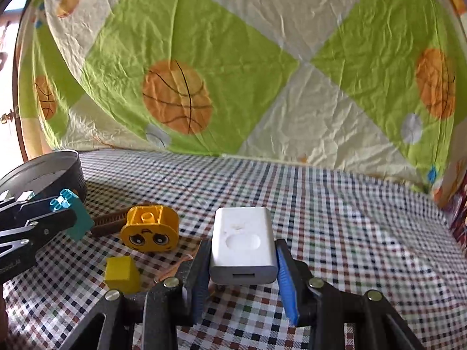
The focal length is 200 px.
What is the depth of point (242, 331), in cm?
13.2
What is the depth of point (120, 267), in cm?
14.1
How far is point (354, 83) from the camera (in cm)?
28.0
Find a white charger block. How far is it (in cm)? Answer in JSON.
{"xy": [244, 251], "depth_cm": 10.4}
